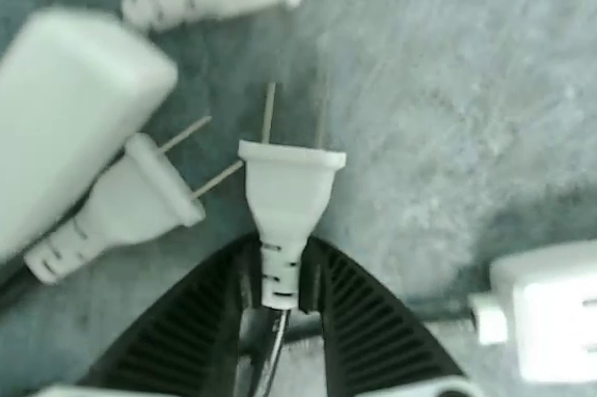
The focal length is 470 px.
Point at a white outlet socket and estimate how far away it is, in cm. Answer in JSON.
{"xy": [571, 307], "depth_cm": 11.3}
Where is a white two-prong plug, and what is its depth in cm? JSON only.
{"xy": [288, 190], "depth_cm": 11.1}
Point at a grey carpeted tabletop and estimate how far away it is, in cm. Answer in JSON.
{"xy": [470, 104], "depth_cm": 11.8}
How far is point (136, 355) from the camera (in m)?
0.083
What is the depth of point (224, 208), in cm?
11.7
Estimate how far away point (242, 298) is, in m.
0.109
